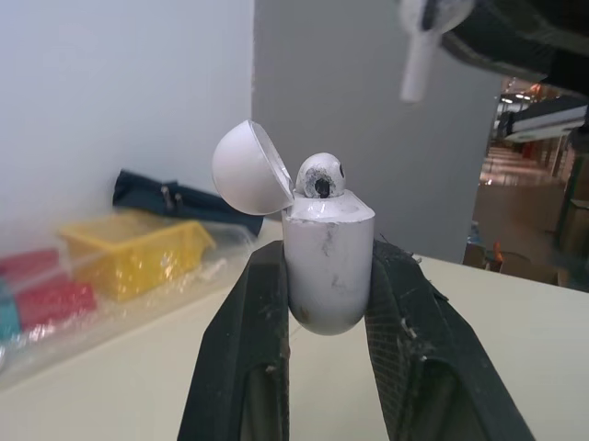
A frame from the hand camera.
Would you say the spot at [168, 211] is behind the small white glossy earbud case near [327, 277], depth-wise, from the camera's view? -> Yes.
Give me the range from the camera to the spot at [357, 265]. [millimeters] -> Close to 77 mm.
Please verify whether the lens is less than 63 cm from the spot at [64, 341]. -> Yes.
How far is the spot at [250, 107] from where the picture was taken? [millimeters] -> Looks like 897 mm.
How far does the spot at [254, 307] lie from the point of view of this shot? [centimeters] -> Around 6.8 cm.
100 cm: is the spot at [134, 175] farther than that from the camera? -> No.
